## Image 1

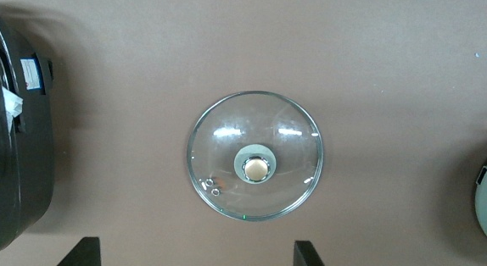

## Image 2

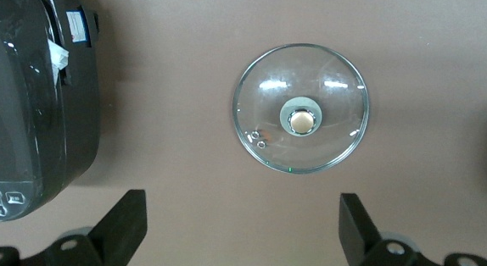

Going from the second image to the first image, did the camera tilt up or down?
Up.
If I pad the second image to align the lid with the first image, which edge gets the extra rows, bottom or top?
Top.
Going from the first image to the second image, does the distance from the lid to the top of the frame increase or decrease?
Decrease.
